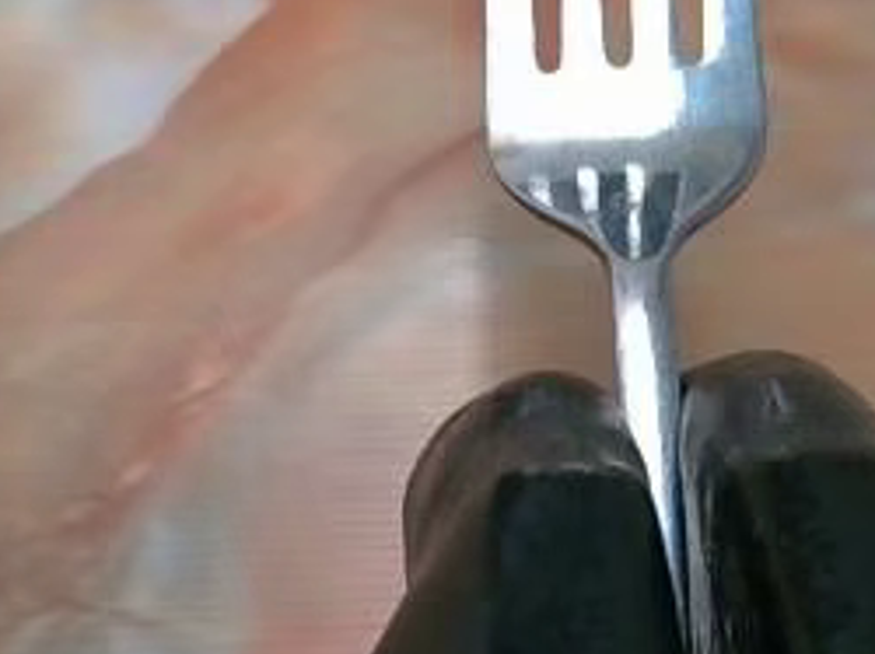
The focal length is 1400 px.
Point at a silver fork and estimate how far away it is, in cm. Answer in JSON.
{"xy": [635, 152], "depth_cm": 12.2}
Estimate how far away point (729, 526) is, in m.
0.078
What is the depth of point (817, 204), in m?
0.168
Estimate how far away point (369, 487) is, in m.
0.147
